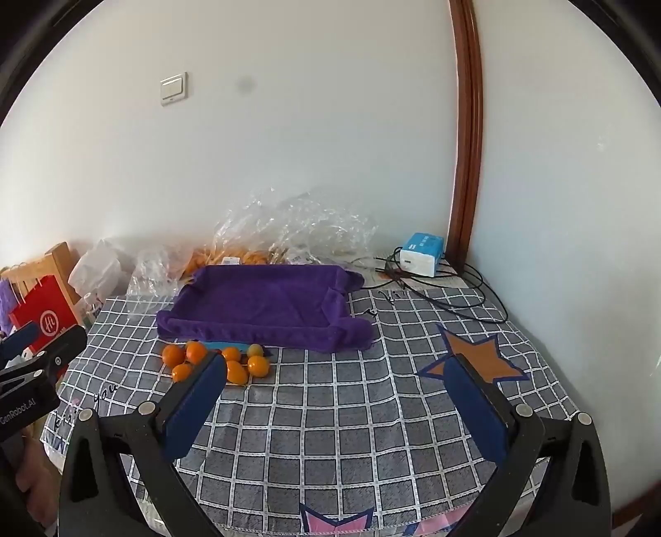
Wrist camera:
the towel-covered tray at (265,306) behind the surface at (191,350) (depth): 14 centimeters
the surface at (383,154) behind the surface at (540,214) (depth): 22 centimeters
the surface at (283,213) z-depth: 63 centimeters
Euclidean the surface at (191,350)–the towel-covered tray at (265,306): 18 centimeters
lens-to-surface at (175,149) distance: 53 centimeters
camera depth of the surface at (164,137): 50 centimeters
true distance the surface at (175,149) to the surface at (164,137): 6 centimeters
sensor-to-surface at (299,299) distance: 51 centimeters
